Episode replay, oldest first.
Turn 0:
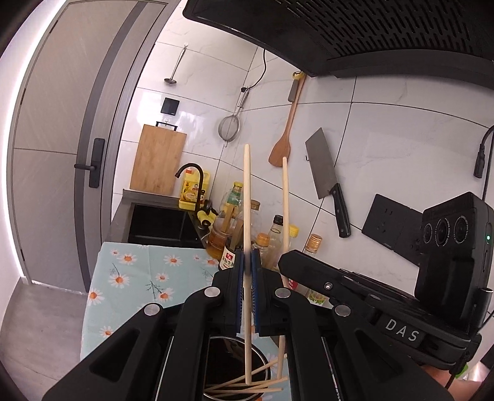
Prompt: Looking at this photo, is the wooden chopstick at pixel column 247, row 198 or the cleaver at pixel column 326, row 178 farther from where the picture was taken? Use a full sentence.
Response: Seen from the camera, of the wooden chopstick at pixel column 247, row 198 and the cleaver at pixel column 326, row 178 the further one is the cleaver.

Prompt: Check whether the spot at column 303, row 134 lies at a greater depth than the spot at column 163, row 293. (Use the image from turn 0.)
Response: Yes

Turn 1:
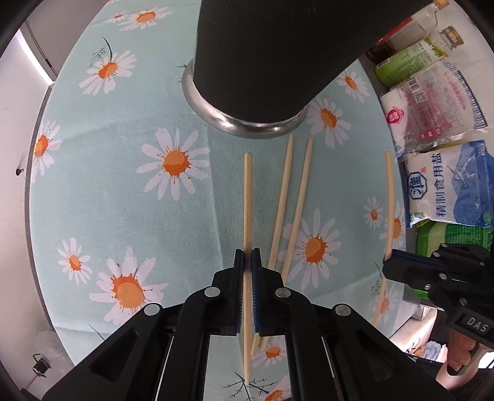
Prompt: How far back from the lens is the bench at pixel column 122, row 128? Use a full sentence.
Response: The z-distance from the camera to the bench at pixel column 122, row 128 is 0.124 meters.

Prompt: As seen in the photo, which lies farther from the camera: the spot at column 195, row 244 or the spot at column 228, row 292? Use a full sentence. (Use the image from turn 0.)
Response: Ranking the spot at column 195, row 244 and the spot at column 228, row 292 by depth, the farther comes out as the spot at column 195, row 244.

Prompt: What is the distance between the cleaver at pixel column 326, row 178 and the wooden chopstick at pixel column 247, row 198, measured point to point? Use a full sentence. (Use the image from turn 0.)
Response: The straight-line distance between the cleaver at pixel column 326, row 178 and the wooden chopstick at pixel column 247, row 198 is 0.380 meters.

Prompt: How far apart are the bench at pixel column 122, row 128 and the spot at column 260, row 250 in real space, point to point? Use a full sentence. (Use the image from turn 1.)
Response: The distance of the bench at pixel column 122, row 128 from the spot at column 260, row 250 is about 0.146 meters.

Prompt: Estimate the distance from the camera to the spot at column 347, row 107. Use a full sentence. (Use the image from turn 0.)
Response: The spot at column 347, row 107 lies at roughly 0.422 meters from the camera.

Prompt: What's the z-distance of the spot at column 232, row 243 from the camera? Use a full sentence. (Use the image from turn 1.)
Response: Relative to the camera, the spot at column 232, row 243 sits at a depth of 0.139 meters.

